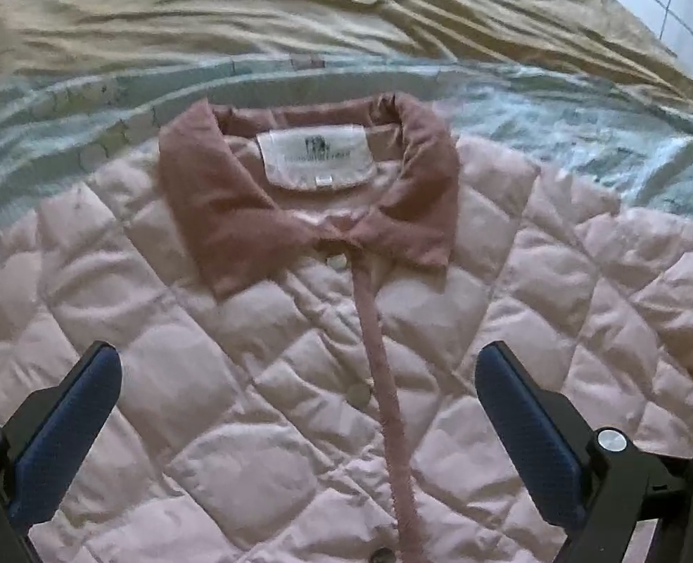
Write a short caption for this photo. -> Quilted jacket laid flat between gripper fingers
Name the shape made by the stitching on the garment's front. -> Diamonds
From the point at (222, 395), how far is the point at (596, 225) in cm? -> Roughly 31.7 cm in a straight line.
how far between the point at (649, 220) and the point at (288, 456)
(Unit: cm) -> Around 36.7 cm.
Estimate the distance from the camera to the pale pink quilted jacket at (267, 413). (Unit: cm) -> I'd estimate 24.1 cm.
From the darker pink collar at (310, 195), how far is the pale pink quilted jacket at (267, 413) in cm? -> Around 16.8 cm.
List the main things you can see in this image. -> A pink quilted jacket, a light blue patterned cloth, a yellowish cloth and two gripper fingers are in view.
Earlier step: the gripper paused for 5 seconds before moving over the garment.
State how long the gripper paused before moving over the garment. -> The gripper paused for 5 seconds.
